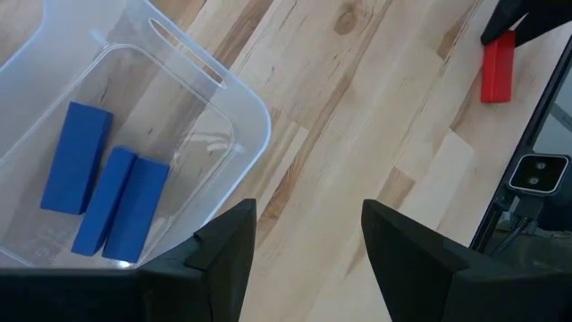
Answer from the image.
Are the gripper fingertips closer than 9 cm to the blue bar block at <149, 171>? no
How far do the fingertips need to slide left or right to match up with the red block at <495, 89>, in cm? right: 21.5 cm
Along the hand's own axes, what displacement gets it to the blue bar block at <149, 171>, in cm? left: 11.2 cm; down: 2.2 cm; forward: 10.0 cm
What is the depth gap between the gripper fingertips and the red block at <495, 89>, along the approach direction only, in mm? 225 mm
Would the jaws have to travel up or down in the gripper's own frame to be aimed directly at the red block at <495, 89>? up
